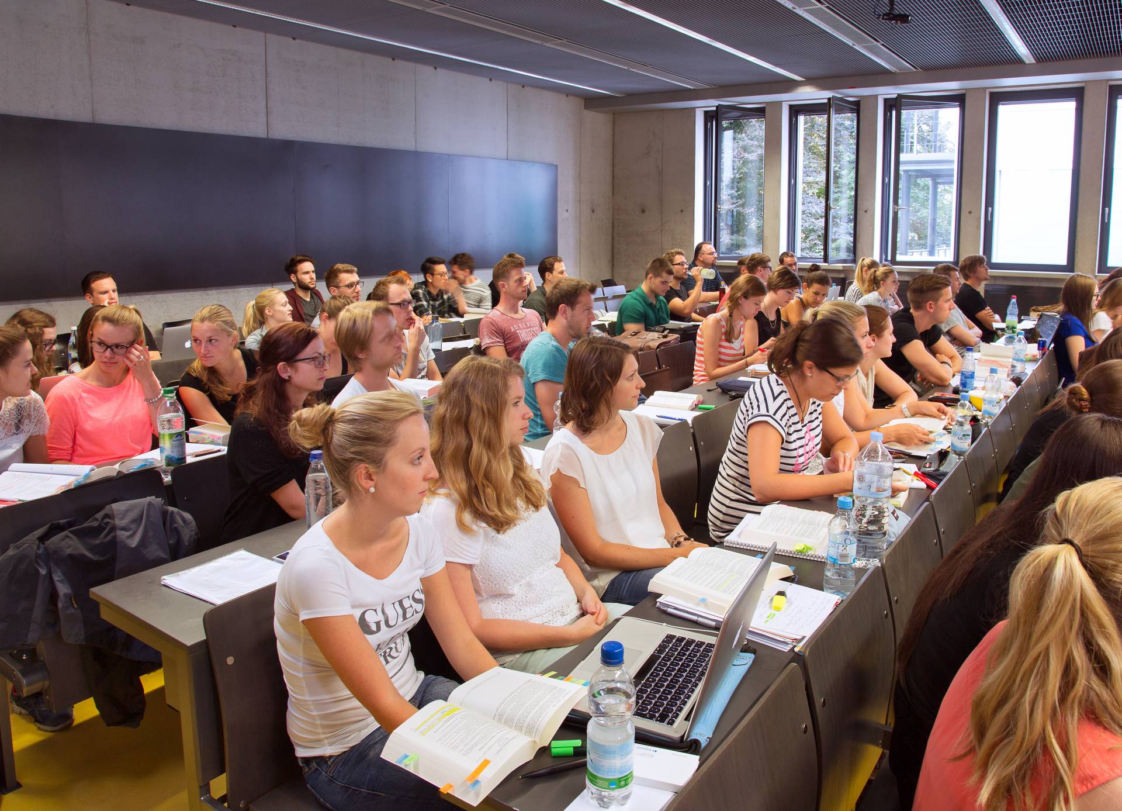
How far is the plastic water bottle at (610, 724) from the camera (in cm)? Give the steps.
Edge pixels: (613, 641), (609, 807)
True size: about 27.9 cm
Size in the image = sqrt((613 - 609)^2 + (807 - 641)^2) = 166 px
Focal length: about 860 px
Distance from the camera = focal length * true size / size in the image = 860 * 27.9 / 166 = 144.5 cm
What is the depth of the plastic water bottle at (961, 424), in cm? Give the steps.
Edge pixels: (963, 392), (961, 456)
True size: about 27.7 cm
Size in the image = sqrt((963 - 961)^2 + (456 - 392)^2) = 64 px
Distance from the camera = focal length * true size / size in the image = 860 * 27.7 / 64 = 372.2 cm
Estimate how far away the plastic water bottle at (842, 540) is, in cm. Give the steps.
Edge pixels: (844, 495), (838, 596)
True size: about 27.8 cm
Size in the image = sqrt((844 - 838)^2 + (596 - 495)^2) = 101 px
Distance from the camera = focal length * true size / size in the image = 860 * 27.8 / 101 = 236.7 cm
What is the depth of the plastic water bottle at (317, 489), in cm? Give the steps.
Edge pixels: (315, 450), (317, 521)
True size: about 22.5 cm
Size in the image = sqrt((317 - 315)^2 + (521 - 450)^2) = 71 px
Distance from the camera = focal length * true size / size in the image = 860 * 22.5 / 71 = 272.5 cm
